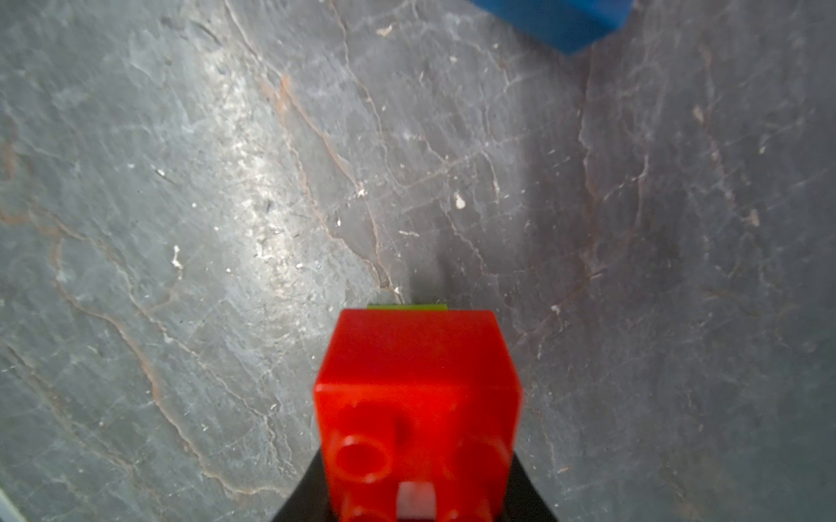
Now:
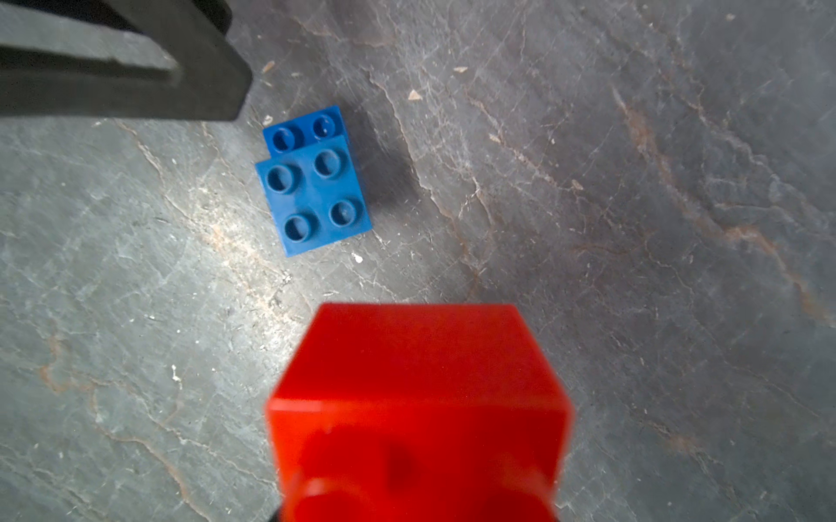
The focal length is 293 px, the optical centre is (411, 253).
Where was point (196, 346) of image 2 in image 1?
[214, 233]
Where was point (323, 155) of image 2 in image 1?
moved
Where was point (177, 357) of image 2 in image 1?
[185, 238]
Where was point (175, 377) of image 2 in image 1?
[176, 262]
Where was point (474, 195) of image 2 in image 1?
[636, 179]
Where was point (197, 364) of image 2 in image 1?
[208, 256]
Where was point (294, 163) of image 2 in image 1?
moved
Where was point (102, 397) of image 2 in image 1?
[70, 252]
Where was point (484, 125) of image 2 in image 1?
[696, 89]
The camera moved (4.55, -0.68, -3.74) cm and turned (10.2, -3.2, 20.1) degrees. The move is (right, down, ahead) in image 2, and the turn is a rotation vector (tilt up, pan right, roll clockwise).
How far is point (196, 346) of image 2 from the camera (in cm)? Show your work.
Match in image 1: (214, 233)
Lens distortion: small
With the camera's turn undone = (214, 233) rotated by (-10.2, 3.2, -20.1) degrees = (246, 350)
Shift in x = 246 − 196 = 50 px
Pixels from centre = 246 − 411 = -165 px
Depth = (focal length × move right − pixels from centre × move ahead) ÷ shift = (293 × 4.55 − (-165) × (-3.74)) ÷ 50 = (1333.15 − 617.1) ÷ 50 = 716.05 ÷ 50 = 14.3 cm
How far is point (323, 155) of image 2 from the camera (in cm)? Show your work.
Match in image 1: it moved, so can't triangulate
Depth ≈ 10.2 cm
